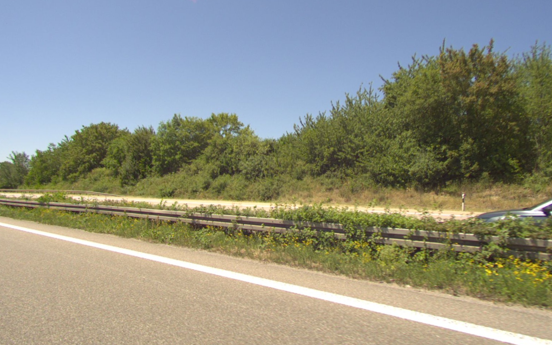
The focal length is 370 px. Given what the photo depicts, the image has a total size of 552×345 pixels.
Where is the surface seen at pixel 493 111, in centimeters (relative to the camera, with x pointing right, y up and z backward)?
(1688, 464, -2931)

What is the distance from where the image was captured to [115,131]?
7003 centimetres

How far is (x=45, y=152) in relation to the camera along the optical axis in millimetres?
75730

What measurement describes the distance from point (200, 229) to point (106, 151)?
64.5 metres

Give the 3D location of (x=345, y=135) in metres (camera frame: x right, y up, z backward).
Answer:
(6.41, 3.28, -34.34)

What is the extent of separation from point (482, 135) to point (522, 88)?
408cm

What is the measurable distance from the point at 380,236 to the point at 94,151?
2820 inches

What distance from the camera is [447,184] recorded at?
28.2 meters

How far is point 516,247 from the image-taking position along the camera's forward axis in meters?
5.62

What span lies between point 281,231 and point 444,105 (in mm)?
24578

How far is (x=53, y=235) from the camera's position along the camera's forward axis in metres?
11.0

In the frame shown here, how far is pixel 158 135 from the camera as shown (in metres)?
51.9

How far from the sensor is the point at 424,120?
29.9 m

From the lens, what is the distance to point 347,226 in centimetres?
727

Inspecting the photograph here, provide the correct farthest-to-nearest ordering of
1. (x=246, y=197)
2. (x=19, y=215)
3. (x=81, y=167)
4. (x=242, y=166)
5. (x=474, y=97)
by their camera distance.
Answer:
(x=81, y=167), (x=242, y=166), (x=246, y=197), (x=474, y=97), (x=19, y=215)

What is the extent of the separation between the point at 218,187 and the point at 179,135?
15.6 metres

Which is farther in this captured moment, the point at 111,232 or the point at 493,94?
the point at 493,94

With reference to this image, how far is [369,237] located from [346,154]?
91.2 ft

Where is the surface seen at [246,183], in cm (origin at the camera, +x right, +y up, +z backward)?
(-325, -111, -4035)

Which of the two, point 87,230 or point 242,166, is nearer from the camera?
point 87,230

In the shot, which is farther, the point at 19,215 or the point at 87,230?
the point at 19,215

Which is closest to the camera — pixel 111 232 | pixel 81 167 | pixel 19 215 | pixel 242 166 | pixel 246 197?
pixel 111 232

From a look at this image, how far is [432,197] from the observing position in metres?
27.6
